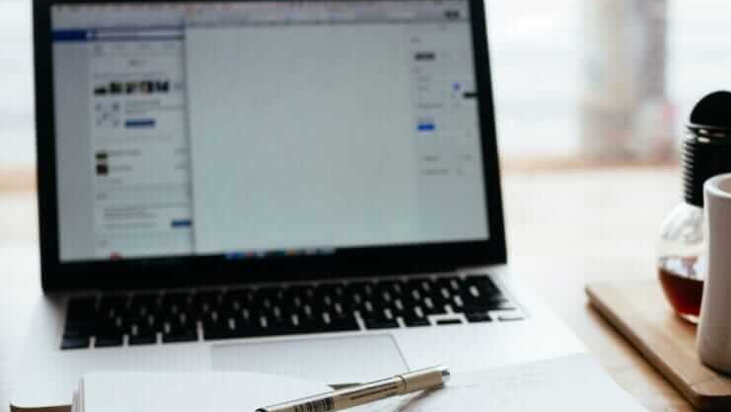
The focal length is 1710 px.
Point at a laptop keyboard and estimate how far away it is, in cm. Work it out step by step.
Position in the image: (282, 310)
Edges: (64, 327), (504, 298)
Size in pixels = √((504 - 64)² + (327 - 298)²) = 441 px
True size ≈ 27.0 cm
Depth = focal length × true size / size in pixels = 1710 × 27.0 / 441 = 104.7 cm
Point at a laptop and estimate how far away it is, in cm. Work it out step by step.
Position in the image: (268, 186)
Edges: (38, 170), (499, 199)
Size in pixels = √((499 - 38)² + (199 - 170)²) = 462 px
True size ≈ 29.9 cm
Depth = focal length × true size / size in pixels = 1710 × 29.9 / 462 = 110.7 cm
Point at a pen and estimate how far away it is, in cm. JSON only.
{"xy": [345, 397], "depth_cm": 87.5}
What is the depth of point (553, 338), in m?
1.011
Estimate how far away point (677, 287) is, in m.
1.040
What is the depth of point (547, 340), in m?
1.009
